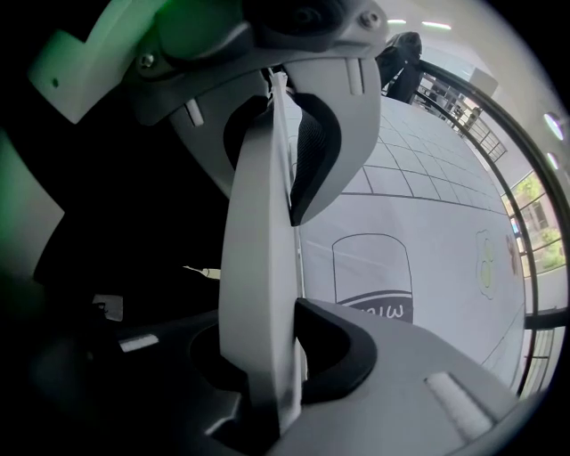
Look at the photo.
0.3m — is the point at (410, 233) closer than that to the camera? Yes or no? Yes.
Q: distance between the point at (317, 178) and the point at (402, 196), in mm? 153mm.
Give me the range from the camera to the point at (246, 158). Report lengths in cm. 7cm.
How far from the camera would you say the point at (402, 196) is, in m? 0.14m.
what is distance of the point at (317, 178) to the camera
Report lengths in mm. 73mm.
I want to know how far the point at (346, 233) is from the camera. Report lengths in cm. 13cm.
